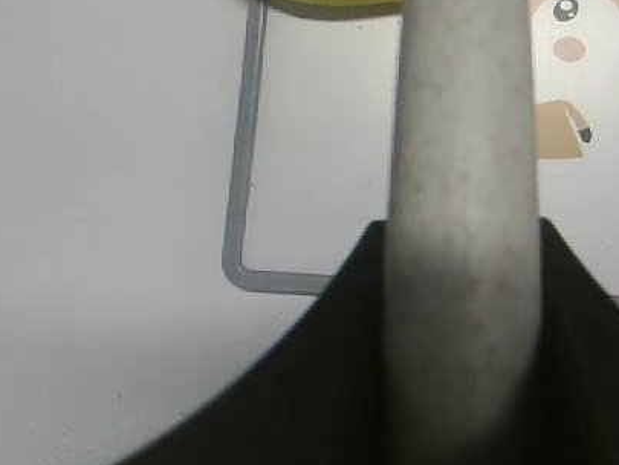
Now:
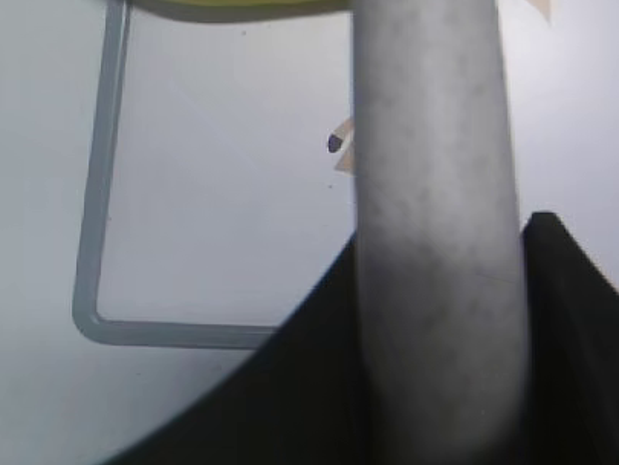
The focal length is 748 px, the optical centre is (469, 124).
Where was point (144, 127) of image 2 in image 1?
[278, 109]
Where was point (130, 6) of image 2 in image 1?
[267, 6]
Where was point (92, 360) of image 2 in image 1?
[237, 303]
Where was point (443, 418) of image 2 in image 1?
moved
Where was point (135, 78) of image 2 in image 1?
[271, 68]
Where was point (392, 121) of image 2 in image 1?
moved
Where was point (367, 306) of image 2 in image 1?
on the gripper
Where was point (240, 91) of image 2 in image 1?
[357, 77]
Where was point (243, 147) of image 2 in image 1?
[360, 125]
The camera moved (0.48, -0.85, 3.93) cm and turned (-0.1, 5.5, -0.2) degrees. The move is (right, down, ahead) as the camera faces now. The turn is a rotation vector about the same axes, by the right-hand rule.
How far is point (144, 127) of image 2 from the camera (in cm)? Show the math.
In image 1: (278, 109)
Lens distortion: small
Corrected for the turn = (278, 109) rotated by (0.1, -5.5, 0.2) degrees = (199, 106)
Disparity in x = 199 - 144 = 55 px
Pixels from centre = 199 - 469 = -270 px
Depth = (focal length * move right - pixels from centre * move ahead) / disparity = (748 * 0.48 - (-270) * 3.93) / 55 = (359.04 - (-1061.1)) / 55 = 1420.14 / 55 = 25.8 cm
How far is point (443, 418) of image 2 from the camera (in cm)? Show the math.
In image 1: it moved, so can't triangulate
Depth ≈ 8.0 cm
